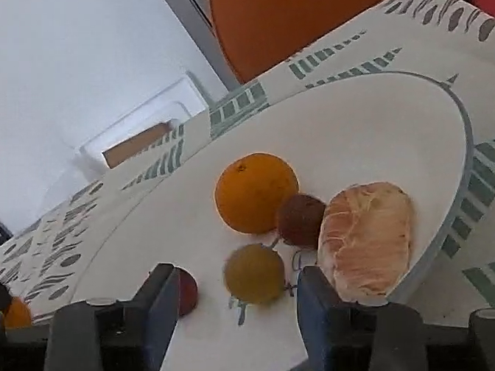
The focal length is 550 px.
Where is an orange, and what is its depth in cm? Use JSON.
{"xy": [254, 187], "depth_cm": 26.8}
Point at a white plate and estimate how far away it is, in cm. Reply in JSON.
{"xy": [381, 127], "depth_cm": 25.8}
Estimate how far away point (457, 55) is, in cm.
31.1
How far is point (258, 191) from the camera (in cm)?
26.8
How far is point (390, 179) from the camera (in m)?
0.243
